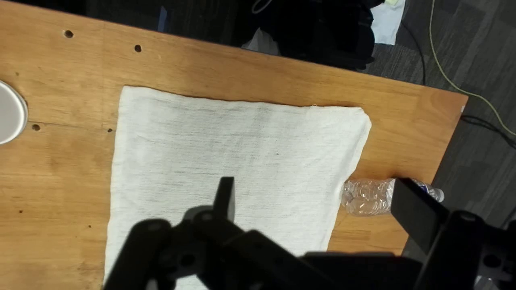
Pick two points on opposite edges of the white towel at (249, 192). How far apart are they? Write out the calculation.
Physical span ≈ 38.8 cm
Endpoints: (111, 179), (339, 201)
Span in pixels = √((339 - 111)² + (201 - 179)²) = 229 px
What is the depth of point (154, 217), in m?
0.496
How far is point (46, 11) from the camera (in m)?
0.353
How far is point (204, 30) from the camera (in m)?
1.196
